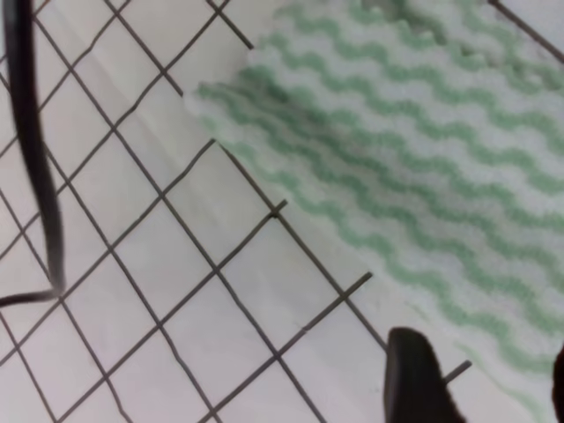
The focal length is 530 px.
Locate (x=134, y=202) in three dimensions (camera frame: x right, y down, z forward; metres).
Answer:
(-0.070, -0.013, 0.271)

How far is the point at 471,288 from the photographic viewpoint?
199 mm

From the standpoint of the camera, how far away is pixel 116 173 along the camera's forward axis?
0.910 feet

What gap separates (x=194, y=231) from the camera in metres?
0.26

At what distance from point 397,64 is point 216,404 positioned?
16.6 centimetres

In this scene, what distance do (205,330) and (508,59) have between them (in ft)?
0.56

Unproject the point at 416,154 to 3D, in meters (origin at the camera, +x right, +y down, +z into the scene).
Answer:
(0.056, -0.028, 0.210)

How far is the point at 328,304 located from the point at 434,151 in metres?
0.08

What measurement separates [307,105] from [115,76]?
11.4 cm

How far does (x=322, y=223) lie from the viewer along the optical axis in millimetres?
221

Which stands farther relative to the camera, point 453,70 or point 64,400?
point 64,400

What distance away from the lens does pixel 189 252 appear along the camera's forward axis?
25.6cm

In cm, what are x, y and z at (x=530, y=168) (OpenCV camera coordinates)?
(9.5, -2.2, 20.0)

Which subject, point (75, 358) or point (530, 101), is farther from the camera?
point (75, 358)

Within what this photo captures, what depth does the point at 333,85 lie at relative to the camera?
0.736 ft

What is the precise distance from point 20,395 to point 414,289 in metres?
0.22

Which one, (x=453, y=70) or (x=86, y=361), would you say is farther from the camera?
(x=86, y=361)

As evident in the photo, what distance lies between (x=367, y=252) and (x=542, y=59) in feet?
0.32

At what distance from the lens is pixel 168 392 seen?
0.26m

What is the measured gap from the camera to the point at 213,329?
24.8 centimetres

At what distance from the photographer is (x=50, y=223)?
0.959 feet
